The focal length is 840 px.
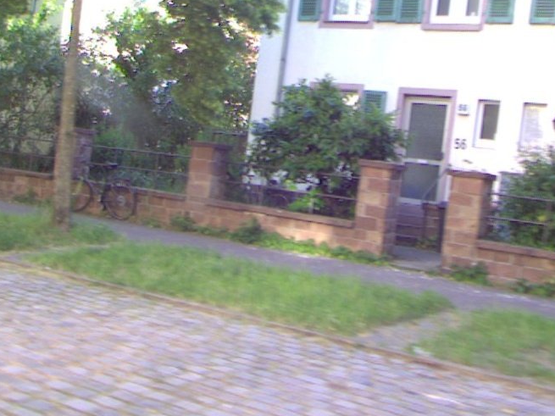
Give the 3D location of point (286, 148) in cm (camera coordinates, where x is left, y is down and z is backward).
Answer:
(-17, -97, -1408)

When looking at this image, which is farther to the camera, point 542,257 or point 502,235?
point 502,235

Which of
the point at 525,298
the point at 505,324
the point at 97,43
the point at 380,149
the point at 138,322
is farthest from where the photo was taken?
the point at 97,43

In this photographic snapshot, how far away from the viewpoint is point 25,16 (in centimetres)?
1095

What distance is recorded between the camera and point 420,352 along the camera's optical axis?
281 inches

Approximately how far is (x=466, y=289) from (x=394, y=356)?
14.8 feet

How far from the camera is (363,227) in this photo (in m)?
13.0

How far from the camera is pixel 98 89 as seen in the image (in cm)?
2382

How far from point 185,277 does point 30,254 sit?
7.54 feet

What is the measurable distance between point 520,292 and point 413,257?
314cm

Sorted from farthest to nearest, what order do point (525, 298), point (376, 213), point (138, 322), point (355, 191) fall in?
1. point (355, 191)
2. point (376, 213)
3. point (525, 298)
4. point (138, 322)

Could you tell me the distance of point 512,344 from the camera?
25.0ft

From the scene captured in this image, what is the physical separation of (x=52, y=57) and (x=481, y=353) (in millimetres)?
17817

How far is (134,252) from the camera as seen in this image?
34.9ft

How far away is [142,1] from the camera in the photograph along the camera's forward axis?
2466 cm

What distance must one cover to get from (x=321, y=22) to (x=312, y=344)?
12.0 meters

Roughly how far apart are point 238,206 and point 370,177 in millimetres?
2485

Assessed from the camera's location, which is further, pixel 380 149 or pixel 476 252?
pixel 380 149

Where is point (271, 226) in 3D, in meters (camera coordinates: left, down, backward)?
(0.08, 0.29, -13.94)

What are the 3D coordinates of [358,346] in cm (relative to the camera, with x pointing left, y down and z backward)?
(-70, 114, -720)

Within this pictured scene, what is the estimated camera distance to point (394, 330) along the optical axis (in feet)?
26.1

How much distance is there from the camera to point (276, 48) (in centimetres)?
1877

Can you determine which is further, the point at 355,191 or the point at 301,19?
the point at 301,19
